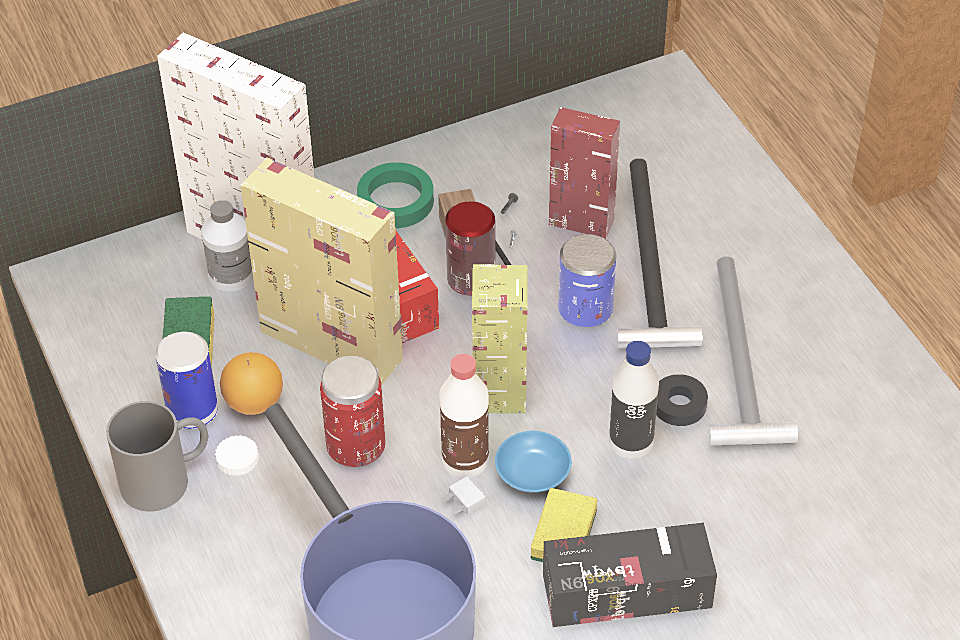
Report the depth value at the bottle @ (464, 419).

Roughly 7.9ft.

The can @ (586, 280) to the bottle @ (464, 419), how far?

Roughly 1.0ft.

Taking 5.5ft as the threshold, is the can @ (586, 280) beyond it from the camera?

Yes.

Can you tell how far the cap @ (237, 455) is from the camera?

Roughly 8.2ft.

